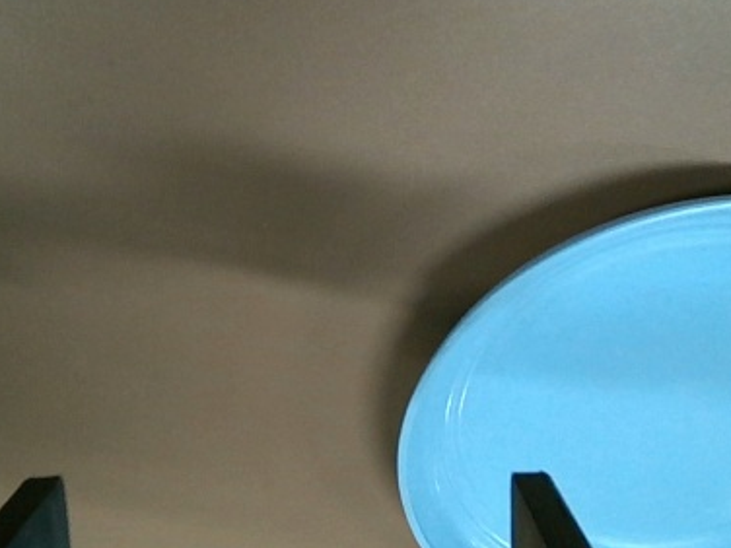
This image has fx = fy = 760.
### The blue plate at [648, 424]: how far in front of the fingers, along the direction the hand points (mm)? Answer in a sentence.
Along the gripper's pointing direction, the blue plate at [648, 424] lies ahead of the fingertips by 91 millimetres.

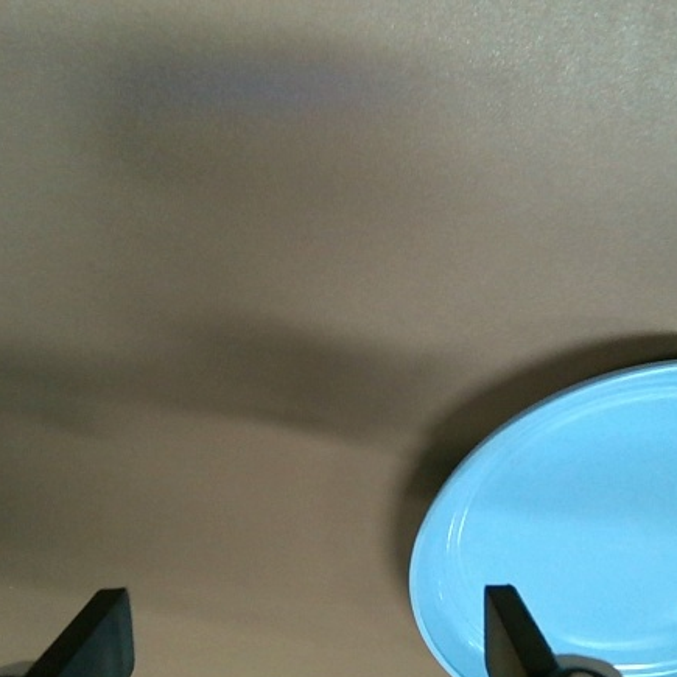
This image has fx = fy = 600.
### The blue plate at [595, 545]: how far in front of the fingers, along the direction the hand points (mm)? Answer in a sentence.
Along the gripper's pointing direction, the blue plate at [595, 545] lies ahead of the fingertips by 87 millimetres.

